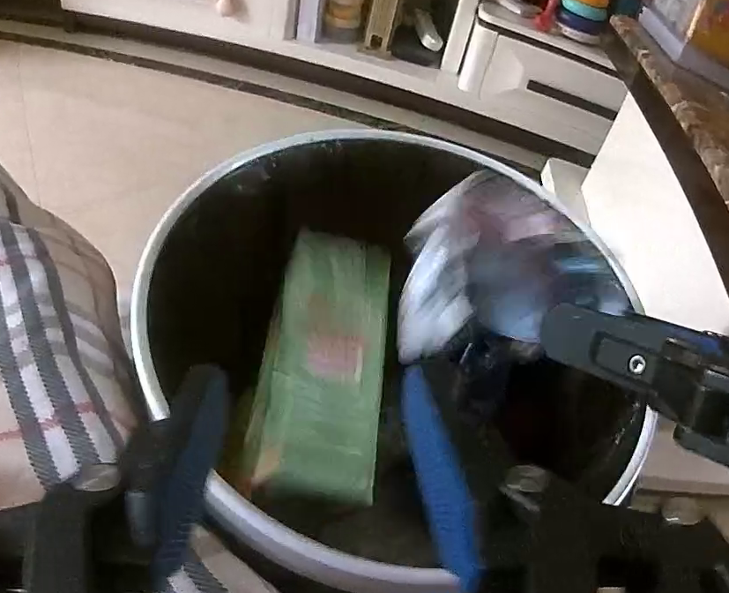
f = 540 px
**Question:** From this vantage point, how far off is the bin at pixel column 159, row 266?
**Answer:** ~18.3cm

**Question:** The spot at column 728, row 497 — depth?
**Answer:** ~71.2cm

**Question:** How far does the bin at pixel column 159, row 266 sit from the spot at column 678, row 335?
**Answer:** ~17.0cm

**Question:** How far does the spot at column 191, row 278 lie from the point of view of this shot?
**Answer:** ~20.5cm

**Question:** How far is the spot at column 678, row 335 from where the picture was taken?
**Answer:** ~13.8cm

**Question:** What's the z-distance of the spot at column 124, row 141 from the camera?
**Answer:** ~101.4cm

